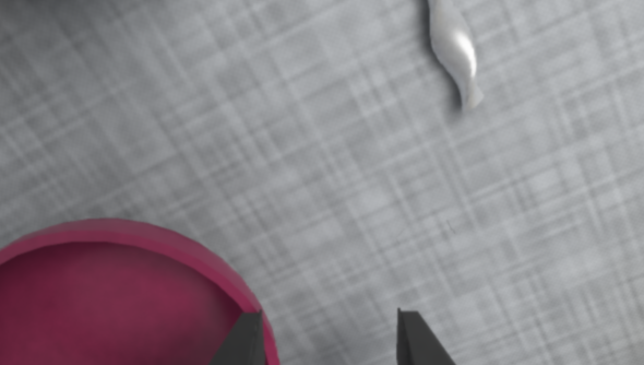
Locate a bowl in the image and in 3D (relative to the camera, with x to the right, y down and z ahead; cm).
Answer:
(93, 330), at (-7.2, 4.7, 19.3)

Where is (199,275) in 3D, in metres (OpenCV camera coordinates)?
(-0.037, 0.028, 0.184)

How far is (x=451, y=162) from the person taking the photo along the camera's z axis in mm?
175

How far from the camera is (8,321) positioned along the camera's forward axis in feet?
0.592

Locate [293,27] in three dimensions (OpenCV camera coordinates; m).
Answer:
(-0.007, -0.040, 0.158)

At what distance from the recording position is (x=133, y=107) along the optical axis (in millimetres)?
166

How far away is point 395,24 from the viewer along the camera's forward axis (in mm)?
158

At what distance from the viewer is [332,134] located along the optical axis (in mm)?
171

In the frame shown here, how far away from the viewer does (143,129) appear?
0.554ft

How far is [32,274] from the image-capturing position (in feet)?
0.580

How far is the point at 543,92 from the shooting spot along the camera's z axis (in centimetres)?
16.7
